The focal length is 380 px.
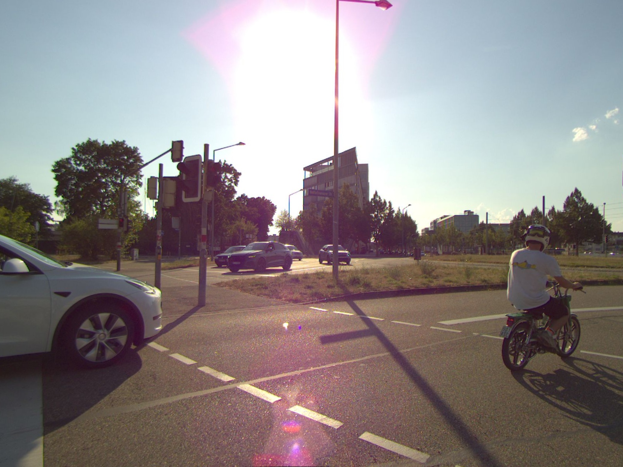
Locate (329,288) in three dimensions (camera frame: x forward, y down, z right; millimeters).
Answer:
(9926, 1360, 470)

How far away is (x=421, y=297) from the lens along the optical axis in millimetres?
9698

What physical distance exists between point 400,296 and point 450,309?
1982mm

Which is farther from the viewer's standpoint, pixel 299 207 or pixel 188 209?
pixel 299 207

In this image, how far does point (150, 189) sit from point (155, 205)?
457mm

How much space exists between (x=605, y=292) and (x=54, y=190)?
75879 millimetres

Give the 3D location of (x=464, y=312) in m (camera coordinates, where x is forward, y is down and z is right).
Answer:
(7.90, 1.53, 3.09)

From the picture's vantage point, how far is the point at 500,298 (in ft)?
14.8

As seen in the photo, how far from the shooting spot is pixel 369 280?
12065mm

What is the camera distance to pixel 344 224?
67.9 metres

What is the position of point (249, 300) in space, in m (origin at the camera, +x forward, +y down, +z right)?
(8.73, 1.47, -1.44)

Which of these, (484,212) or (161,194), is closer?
(161,194)

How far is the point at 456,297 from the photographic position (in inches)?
392

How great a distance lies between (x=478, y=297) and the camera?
33.1ft

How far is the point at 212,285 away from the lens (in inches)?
443

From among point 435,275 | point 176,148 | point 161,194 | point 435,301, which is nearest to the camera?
point 435,301

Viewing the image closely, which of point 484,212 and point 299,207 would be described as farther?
point 484,212

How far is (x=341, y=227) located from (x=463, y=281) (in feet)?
184

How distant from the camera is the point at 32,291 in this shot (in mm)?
3725

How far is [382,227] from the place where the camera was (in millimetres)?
74495

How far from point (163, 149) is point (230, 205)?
4591cm

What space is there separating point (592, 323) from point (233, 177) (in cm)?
6212

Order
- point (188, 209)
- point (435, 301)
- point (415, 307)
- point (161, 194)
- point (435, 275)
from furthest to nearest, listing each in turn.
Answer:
point (188, 209) → point (435, 275) → point (161, 194) → point (435, 301) → point (415, 307)
